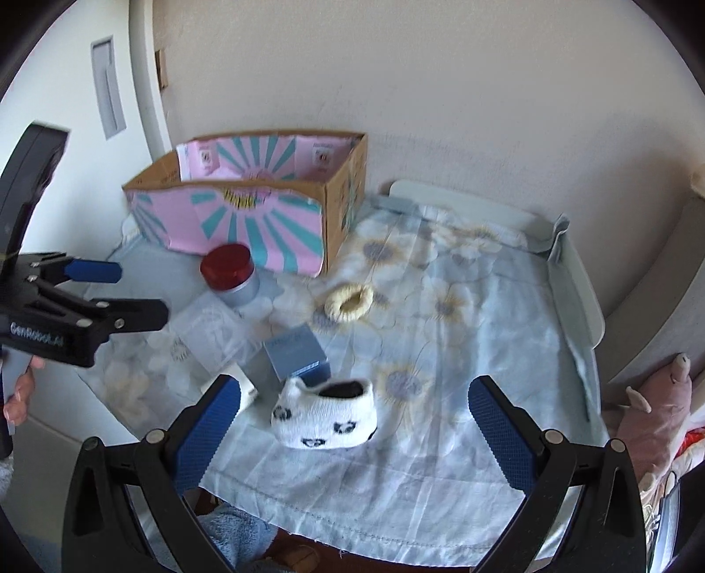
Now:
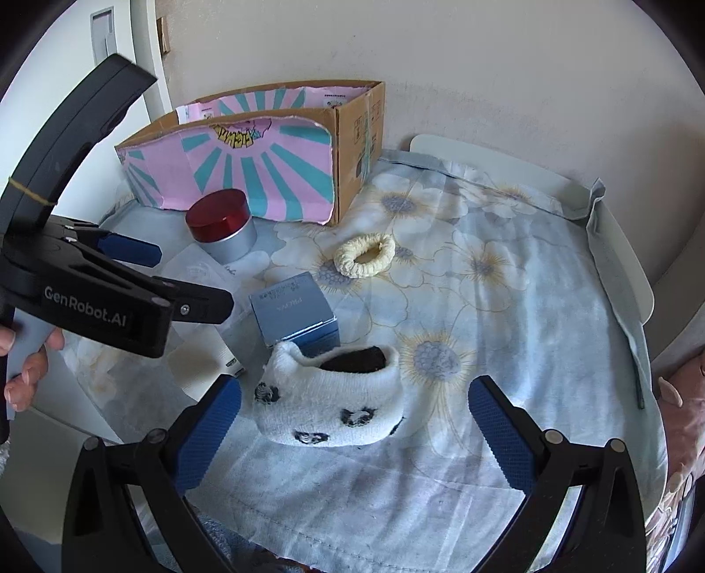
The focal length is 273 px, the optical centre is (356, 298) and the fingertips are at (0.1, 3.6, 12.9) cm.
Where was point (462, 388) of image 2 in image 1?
[424, 405]
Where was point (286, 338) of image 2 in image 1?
[293, 374]
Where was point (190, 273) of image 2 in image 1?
[205, 315]
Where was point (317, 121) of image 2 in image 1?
[310, 195]
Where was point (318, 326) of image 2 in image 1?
[315, 365]
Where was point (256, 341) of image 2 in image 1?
[267, 373]
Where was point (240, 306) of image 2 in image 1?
[252, 346]
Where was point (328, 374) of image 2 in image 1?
[325, 399]
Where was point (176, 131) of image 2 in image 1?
[184, 185]
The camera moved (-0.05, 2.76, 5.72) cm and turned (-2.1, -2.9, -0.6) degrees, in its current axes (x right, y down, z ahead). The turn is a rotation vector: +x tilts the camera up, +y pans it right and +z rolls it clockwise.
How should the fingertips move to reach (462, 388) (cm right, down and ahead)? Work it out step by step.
Match in image 1: (424, 405)
Lens distortion: too large to triangulate
Estimated depth ≈ 15.6 cm
Right of the camera ≈ 6.7 cm
Down from the camera ≈ 5.6 cm
Offset = (right, down, depth) - fingertips = (6.7, 5.6, 15.6) - (0.1, 3.6, 12.9) = (6.6, 2.0, 2.7) cm
Would closing now pinch that exact spot? no
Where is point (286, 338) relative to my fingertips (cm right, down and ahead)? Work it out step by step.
Match in image 1: (293, 374)
Lens distortion: too large to triangulate
Estimated depth ≈ 14.0 cm
Right of the camera = (x - centre x) * depth / focal length = (286 - 356) * 14.0 / 273 = -3.6 cm
Down from the camera = (y - centre y) * depth / focal length = (338 - 298) * 14.0 / 273 = 2.1 cm
Offset = (right, down, depth) - fingertips = (-3.6, 2.1, 14.0) - (0.1, 3.6, 12.9) = (-3.7, -1.5, 1.1) cm
Would closing now pinch that exact spot? maybe
